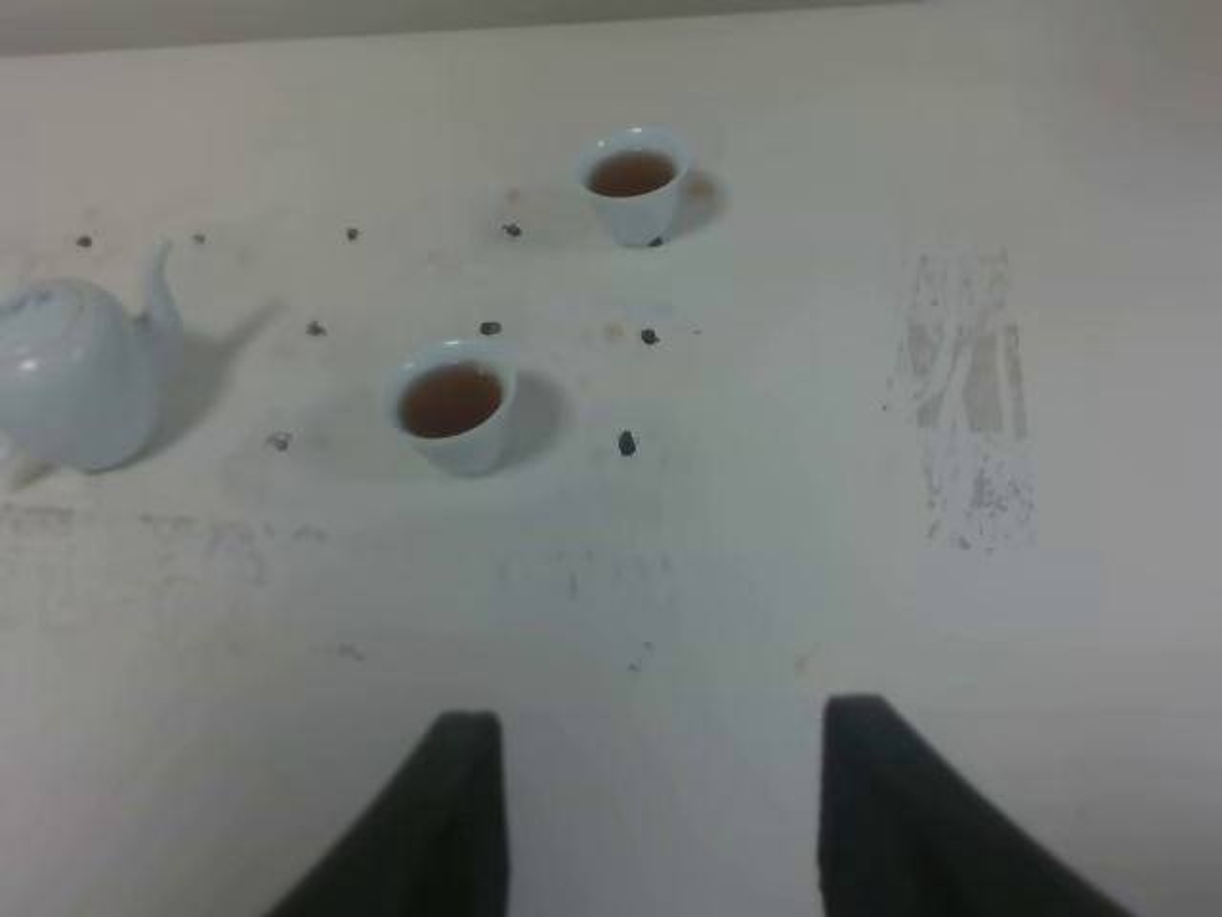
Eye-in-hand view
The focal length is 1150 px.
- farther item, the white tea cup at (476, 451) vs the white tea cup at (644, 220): the white tea cup at (644, 220)
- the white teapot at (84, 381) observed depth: 485 millimeters
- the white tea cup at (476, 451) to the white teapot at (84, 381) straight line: 168 millimeters
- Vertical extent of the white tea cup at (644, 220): 42 millimeters
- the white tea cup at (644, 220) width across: 50 millimeters
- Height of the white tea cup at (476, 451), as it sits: 42 millimeters
